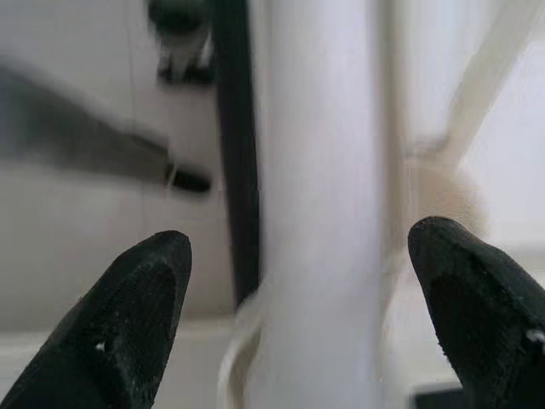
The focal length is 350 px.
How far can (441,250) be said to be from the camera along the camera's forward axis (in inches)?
3.25

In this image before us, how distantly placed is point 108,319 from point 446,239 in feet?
0.245

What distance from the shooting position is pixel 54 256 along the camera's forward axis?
876 mm

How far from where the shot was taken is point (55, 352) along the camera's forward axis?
58mm

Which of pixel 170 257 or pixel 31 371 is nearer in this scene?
pixel 31 371

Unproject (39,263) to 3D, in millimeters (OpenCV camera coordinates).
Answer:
(-594, 159, 877)

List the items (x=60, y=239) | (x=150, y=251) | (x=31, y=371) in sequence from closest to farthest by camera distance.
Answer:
(x=31, y=371) → (x=150, y=251) → (x=60, y=239)

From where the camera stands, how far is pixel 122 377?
63 millimetres

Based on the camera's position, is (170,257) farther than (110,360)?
Yes

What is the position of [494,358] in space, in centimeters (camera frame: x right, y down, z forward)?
(4.2, 3.0, 6.6)

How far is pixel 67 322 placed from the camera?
0.063m

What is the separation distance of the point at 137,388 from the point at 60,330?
19 millimetres

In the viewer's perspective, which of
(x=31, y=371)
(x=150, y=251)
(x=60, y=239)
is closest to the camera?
(x=31, y=371)

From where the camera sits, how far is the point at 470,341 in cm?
7.3

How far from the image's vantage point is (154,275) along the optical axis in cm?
7.8

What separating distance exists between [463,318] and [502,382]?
0.014m

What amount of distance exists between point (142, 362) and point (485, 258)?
0.241 feet

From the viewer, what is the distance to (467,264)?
2.88 inches

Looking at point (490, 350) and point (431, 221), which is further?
point (431, 221)

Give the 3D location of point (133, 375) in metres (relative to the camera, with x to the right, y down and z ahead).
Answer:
(-0.027, 0.033, 0.066)

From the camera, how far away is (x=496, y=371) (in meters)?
0.065
